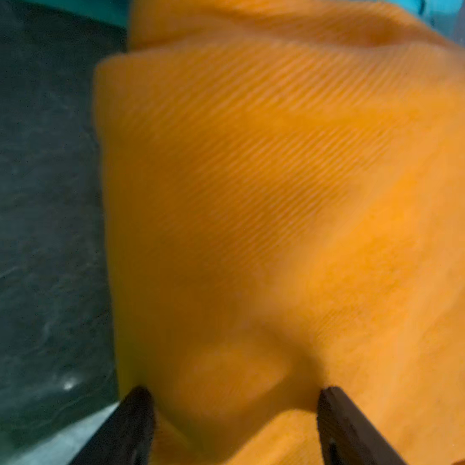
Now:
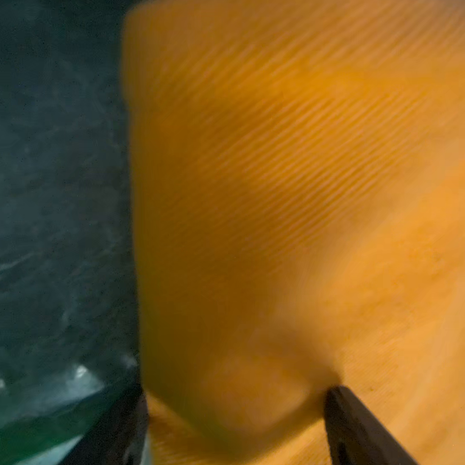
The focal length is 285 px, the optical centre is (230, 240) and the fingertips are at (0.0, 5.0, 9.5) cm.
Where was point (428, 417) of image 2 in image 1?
[396, 423]
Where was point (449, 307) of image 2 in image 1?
[404, 312]
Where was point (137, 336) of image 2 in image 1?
[112, 347]
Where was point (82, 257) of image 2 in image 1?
[64, 270]
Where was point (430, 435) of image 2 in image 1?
[399, 440]
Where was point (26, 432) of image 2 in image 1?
[2, 445]
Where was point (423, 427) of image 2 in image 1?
[392, 433]
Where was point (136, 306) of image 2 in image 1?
[111, 319]
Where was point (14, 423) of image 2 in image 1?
out of view
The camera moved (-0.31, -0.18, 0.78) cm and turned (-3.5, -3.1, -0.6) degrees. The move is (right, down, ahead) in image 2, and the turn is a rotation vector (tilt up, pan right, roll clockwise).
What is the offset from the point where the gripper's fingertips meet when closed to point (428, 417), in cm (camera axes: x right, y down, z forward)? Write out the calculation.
Same point in image 1: (396, 423)
Lens distortion: small
Corrected for the turn = (396, 423) rotated by (3.5, 3.1, 0.6) degrees = (409, 407)
Disparity in x = 409 - 428 = -19 px
Pixels from centre = 409 - 230 = 179 px
Depth = (focal length × move right - pixels from centre × move ahead) / disparity = (285 × (-0.31) - 179 × 0.78) / (-19) = (-88.35 - 139.62) / (-19) = -227.97 / (-19) = 12.0 cm
Right of the camera ≈ 8.3 cm
Down from the camera ≈ 7.0 cm
Offset = (right, down, depth) - fingertips = (8.3, 7.0, 12.0) - (0.0, 5.0, 9.5) = (8.3, 2.0, 2.5) cm
Is that point where the fingertips would close? no
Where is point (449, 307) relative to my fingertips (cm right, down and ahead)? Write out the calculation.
Same point in image 1: (404, 312)
Lens distortion: small
Corrected for the turn = (404, 312) rotated by (3.5, 3.1, 0.6) degrees = (423, 298)
Disparity in x = 423 - 449 = -26 px
Pixels from centre = 423 - 230 = 193 px
Depth = (focal length × move right - pixels from centre × move ahead) / disparity = (285 × (-0.31) - 193 × 0.78) / (-26) = (-88.35 - 150.54) / (-26) = -238.89 / (-26) = 9.2 cm
Right of the camera ≈ 7.1 cm
Down from the camera ≈ 2.0 cm
Offset = (right, down, depth) - fingertips = (7.1, 2.0, 9.2) - (0.0, 5.0, 9.5) = (7.1, -3.0, -0.3) cm
Is that point where the fingertips would close? no
